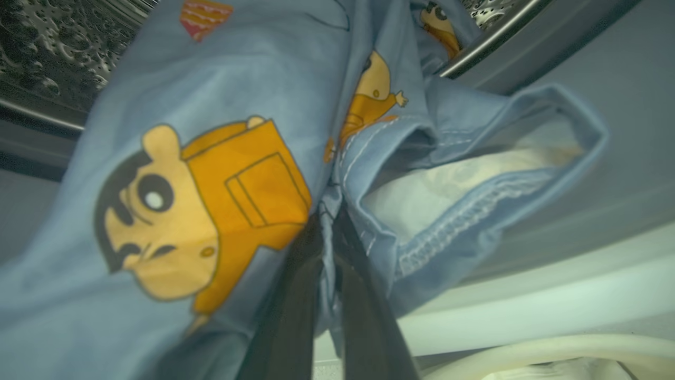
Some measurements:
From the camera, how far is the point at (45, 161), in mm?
Roughly 127 mm from the viewpoint.
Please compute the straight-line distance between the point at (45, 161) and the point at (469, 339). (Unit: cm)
Looks like 25.2 cm.
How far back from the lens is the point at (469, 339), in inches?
The point at (469, 339) sits about 5.9 in away.
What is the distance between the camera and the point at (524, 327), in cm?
It's about 13.6 cm away.
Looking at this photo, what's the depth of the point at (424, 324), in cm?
Its depth is about 16.0 cm.
